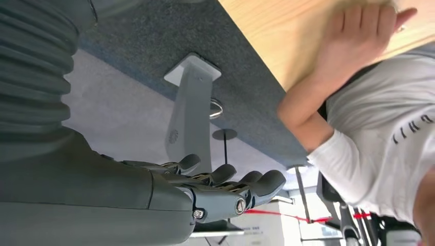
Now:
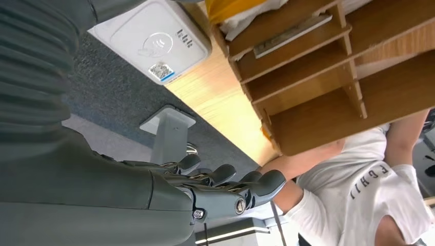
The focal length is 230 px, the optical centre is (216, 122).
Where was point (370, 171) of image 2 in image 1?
[423, 116]
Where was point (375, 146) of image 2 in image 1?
[432, 85]
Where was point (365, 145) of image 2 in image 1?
[419, 83]
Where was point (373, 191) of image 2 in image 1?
[423, 139]
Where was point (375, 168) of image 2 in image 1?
[430, 113]
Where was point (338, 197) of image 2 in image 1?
[377, 139]
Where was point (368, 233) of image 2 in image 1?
[410, 182]
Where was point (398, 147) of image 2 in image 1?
out of view
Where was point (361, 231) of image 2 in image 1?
[401, 179]
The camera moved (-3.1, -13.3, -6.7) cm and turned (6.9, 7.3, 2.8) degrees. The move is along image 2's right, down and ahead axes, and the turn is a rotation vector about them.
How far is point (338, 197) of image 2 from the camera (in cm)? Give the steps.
Match in image 1: (377, 139)
Lens distortion: small
Corrected for the turn = (377, 139) rotated by (-6.9, -7.3, -2.8) degrees = (340, 158)
Parallax in y = 158 - 197 = -39 px
Pixels from centre = 158 - 122 = 36 px
Depth = (focal length · move down - pixels from centre · move ahead) / parallax = (230 · (-13.3) - 36 · (-6.7)) / (-39) = (-3059 - (-241.2)) / (-39) = -2817.8 / (-39) = 72.3 cm
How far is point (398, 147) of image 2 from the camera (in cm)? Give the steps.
Match in image 1: out of view, so can't triangulate
Depth by eye ≈ 81.4 cm
